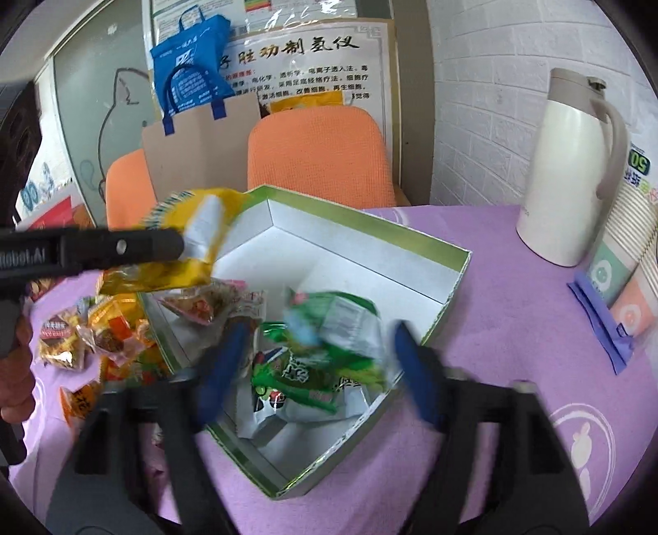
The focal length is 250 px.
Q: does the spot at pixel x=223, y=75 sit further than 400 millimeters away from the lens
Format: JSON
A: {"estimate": true}
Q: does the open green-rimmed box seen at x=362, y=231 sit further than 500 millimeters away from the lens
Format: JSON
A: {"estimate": false}
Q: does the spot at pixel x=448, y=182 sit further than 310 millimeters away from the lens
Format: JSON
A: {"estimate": true}
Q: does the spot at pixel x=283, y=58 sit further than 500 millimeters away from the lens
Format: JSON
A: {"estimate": true}
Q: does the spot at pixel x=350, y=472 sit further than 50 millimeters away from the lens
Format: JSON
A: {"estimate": true}
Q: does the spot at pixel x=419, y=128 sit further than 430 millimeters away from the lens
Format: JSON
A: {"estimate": true}
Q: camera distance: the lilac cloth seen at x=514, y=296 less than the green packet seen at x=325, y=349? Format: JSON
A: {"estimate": false}
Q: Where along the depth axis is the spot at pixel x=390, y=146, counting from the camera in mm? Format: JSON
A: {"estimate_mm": 878}
